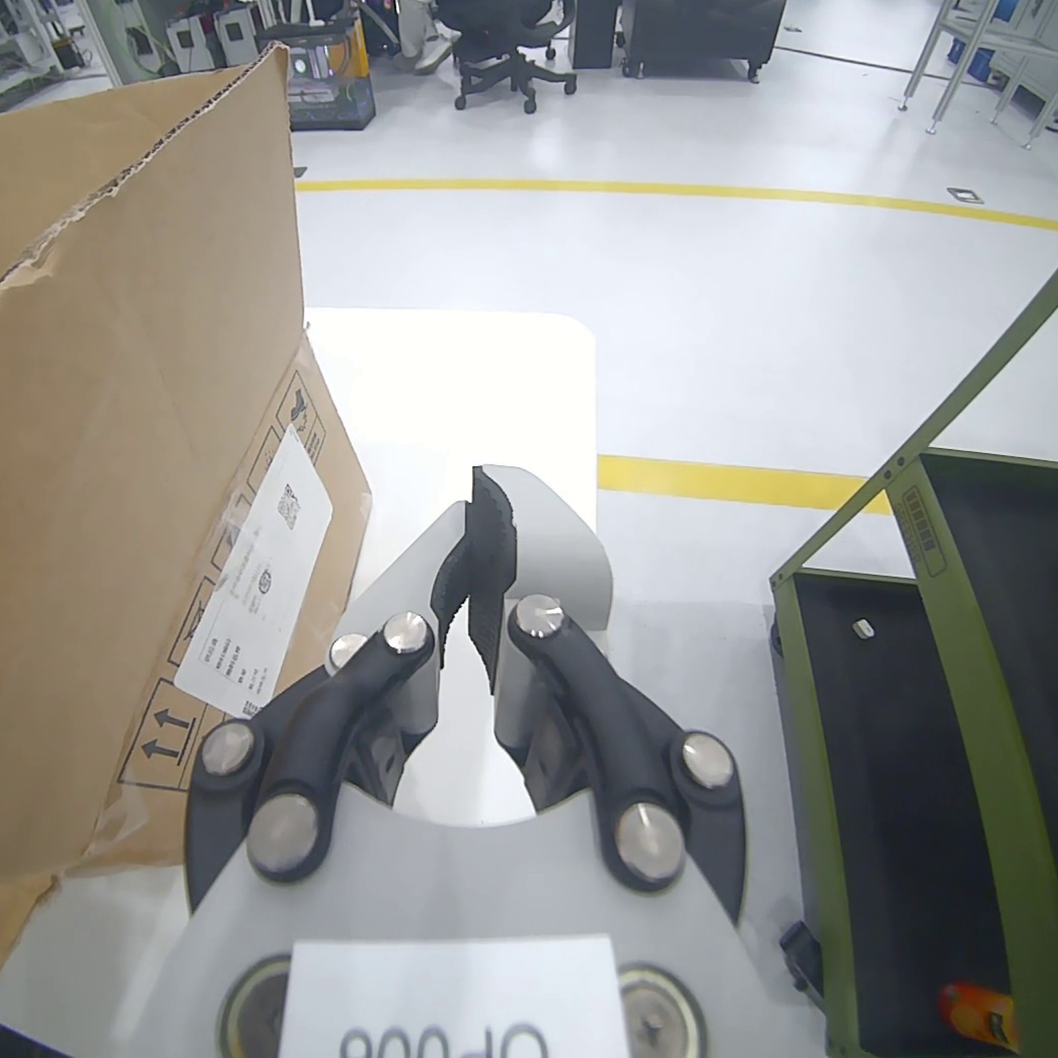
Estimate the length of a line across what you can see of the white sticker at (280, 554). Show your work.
Physical size: about 12.5 cm
Endpoints: (215, 705), (316, 472)
Size in the image = sqrt((316 - 215)^2 + (705 - 472)^2) = 254 px
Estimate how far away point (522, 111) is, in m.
2.392
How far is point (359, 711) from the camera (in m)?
0.075
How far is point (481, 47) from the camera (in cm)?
242.5
